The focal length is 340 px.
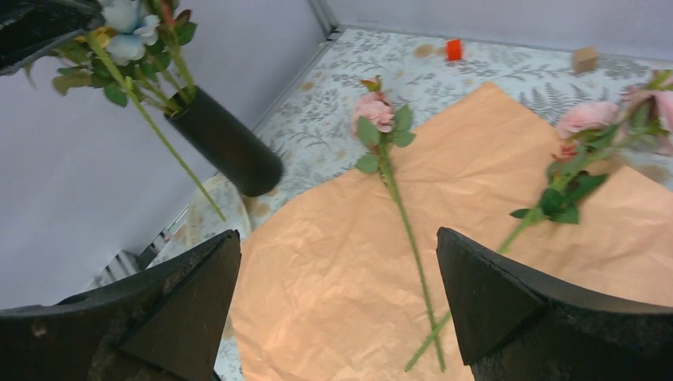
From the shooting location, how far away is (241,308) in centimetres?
52.9

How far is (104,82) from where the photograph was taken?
43.5cm

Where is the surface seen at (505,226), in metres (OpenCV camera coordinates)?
(0.210, 0.041, 0.434)

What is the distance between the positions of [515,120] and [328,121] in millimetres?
333

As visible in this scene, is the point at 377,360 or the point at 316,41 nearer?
the point at 377,360

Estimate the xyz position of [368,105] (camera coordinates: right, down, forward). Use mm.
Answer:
(46, -142, 550)

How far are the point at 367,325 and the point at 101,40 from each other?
463 millimetres

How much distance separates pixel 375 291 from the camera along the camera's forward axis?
459 millimetres

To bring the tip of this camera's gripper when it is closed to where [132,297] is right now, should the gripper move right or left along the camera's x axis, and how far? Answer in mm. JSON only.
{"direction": "left", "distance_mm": 45}

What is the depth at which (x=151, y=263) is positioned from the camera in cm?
68.5

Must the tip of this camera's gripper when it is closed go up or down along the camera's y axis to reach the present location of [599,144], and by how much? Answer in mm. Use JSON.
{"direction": "up", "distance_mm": 77}

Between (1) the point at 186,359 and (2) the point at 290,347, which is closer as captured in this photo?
(1) the point at 186,359

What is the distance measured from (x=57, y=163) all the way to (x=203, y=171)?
0.271 m

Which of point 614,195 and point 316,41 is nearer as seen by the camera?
point 614,195

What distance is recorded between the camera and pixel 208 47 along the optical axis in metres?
0.696

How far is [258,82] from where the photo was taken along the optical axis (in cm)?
81.0

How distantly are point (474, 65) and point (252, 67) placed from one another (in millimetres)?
478

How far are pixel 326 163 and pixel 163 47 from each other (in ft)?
0.994

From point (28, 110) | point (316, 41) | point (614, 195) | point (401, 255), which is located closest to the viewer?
point (614, 195)

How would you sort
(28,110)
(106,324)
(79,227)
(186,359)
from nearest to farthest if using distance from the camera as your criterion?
1. (106,324)
2. (186,359)
3. (28,110)
4. (79,227)

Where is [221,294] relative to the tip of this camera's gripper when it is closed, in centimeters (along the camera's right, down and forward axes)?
(-4.2, 1.8, -2.4)

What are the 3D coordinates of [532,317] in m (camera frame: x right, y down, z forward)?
(0.042, 0.027, 0.075)

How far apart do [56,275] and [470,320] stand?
0.830 metres

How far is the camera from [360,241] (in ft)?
1.646

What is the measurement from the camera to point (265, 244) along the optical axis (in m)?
0.553

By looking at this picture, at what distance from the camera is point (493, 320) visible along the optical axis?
0.309 ft

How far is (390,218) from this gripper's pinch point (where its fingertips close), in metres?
0.362
